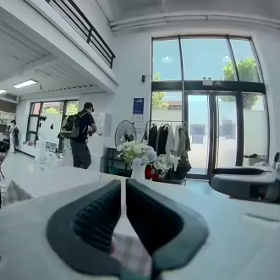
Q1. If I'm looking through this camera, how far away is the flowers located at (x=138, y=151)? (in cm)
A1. 63.6 centimetres.

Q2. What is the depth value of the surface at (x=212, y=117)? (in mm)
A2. 3241 millimetres.

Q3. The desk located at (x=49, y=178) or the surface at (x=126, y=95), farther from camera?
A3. The surface at (x=126, y=95).

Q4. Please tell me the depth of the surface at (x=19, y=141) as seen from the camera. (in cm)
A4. 441.2 centimetres.

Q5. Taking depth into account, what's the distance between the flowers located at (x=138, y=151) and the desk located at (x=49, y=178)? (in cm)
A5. 72.3 centimetres.

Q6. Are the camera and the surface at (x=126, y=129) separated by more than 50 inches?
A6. Yes.

